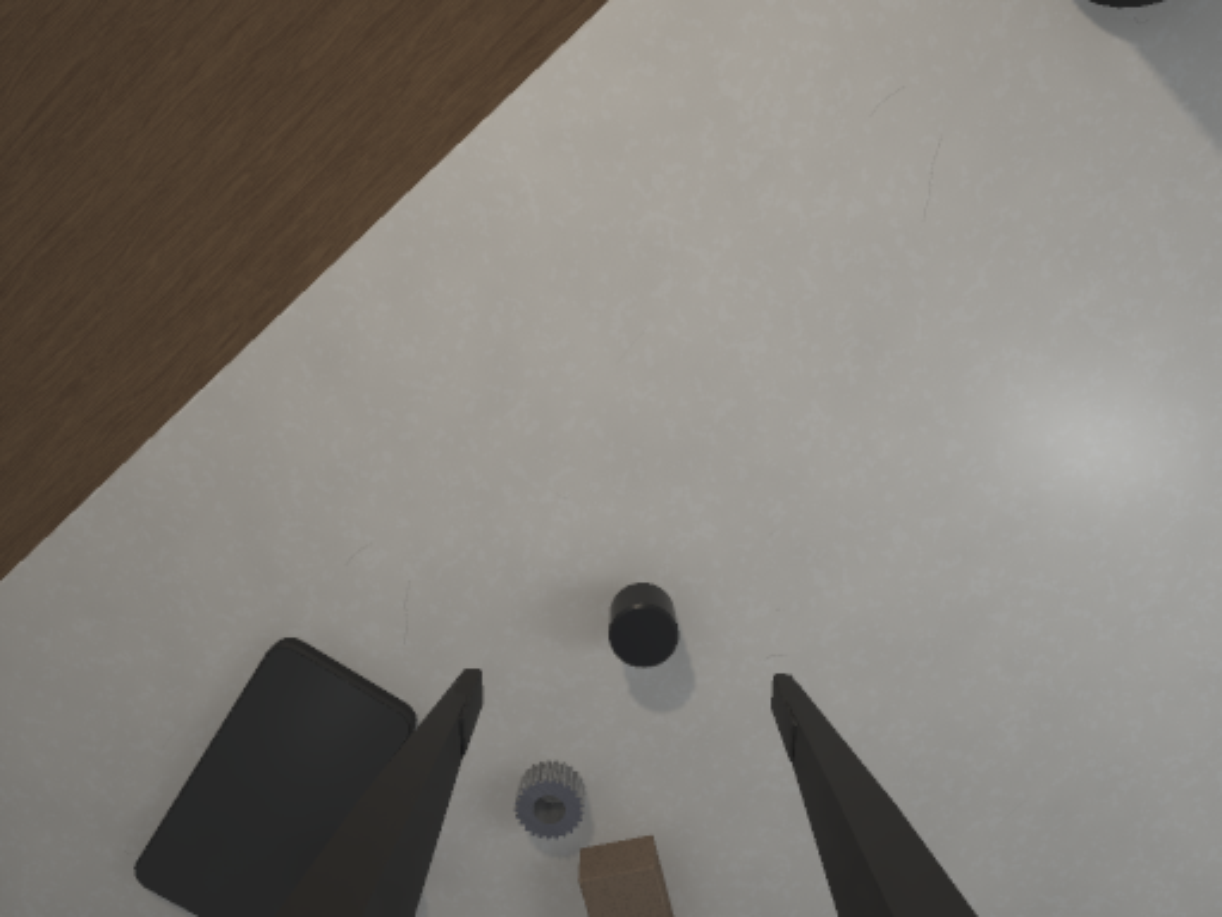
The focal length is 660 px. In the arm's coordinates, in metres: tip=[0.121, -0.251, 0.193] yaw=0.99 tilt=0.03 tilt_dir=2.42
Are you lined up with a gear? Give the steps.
Gear: pixel (550, 813)
Where the gripper would land: (624, 531)
Offset right in the picture ≈ -0.034 m
Offset up in the picture ≈ -0.140 m
Picture right, in the arm's axes = (cos(yaw), sin(yaw)) = (cos(0.99), sin(0.99)) = (0.549, 0.836)
Picture up, in the arm's axes = (-sin(yaw), cos(yaw)) = (-0.836, 0.549)
Move = offset right × picture right + offset up × picture up = -0.034 × (0.549, 0.836) + (-0.140) × (-0.836, 0.549) = (0.098, -0.105) m
Target = tip + move = (0.121, -0.251) + (0.098, -0.105) = (0.219, -0.356) m
Length of the move = √(0.098² + (-0.105)²) = 0.144 m
Lined up (within 0.02 m)? 0.144 ≥ 0.02, so no
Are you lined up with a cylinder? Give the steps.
Cylinder: pixel (643, 626)
Where the gripper would land: (624, 531)
Offset right in the picture ≈ 0.008 m
Offset up in the picture ≈ -0.033 m
Picture right, in the arm's axes = (cos(yaw), sin(yaw)) = (cos(0.99), sin(0.99)) = (0.549, 0.836)
Picture up, in the arm's axes = (-sin(yaw), cos(yaw)) = (-0.836, 0.549)
Move = offset right × picture right + offset up × picture up = 0.008 × (0.549, 0.836) + (-0.033) × (-0.836, 0.549) = (0.032, -0.011) m
Target = tip + move = (0.121, -0.251) + (0.032, -0.011) = (0.153, -0.262) m
Length of the move = √(0.032² + (-0.011)²) = 0.034 m
Lined up (within 0.02 m)? 0.034 ≥ 0.02, so no
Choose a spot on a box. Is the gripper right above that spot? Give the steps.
Box: pixel (624, 879)
Where the gripper would land: (624, 531)
Offset right in the picture ≈ 0.002 m
Offset up in the picture ≈ -0.163 m
Picture right, in the arm's axes = (cos(yaw), sin(yaw)) = (cos(0.99), sin(0.99)) = (0.549, 0.836)
Picture up, in the arm's axes = (-sin(yaw), cos(yaw)) = (-0.836, 0.549)
Move = offset right × picture right + offset up × picture up = 0.002 × (0.549, 0.836) + (-0.163) × (-0.836, 0.549) = (0.137, -0.088) m
Target = tip + move = (0.121, -0.251) + (0.137, -0.088) = (0.258, -0.339) m
Length of the move = √(0.137² + (-0.088)²) = 0.163 m
Lined up (within 0.02 m)? 0.163 ≥ 0.02, so no
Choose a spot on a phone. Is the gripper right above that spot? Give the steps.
Phone: pixel (273, 784)
Where the gripper would land: (624, 531)
Offset right in the picture ≈ -0.166 m
Offset up in the picture ≈ -0.126 m
Picture right, in the arm's axes = (cos(yaw), sin(yaw)) = (cos(0.99), sin(0.99)) = (0.549, 0.836)
Picture up, in the arm's axes = (-sin(yaw), cos(yaw)) = (-0.836, 0.549)
Move = offset right × picture right + offset up × picture up = -0.166 × (0.549, 0.836) + (-0.126) × (-0.836, 0.549) = (0.014, -0.208) m
Target = tip + move = (0.121, -0.251) + (0.014, -0.208) = (0.135, -0.459) m
Length of the move = √(0.014² + (-0.208)²) = 0.208 m
Lined up (within 0.02 m)? 0.208 ≥ 0.02, so no
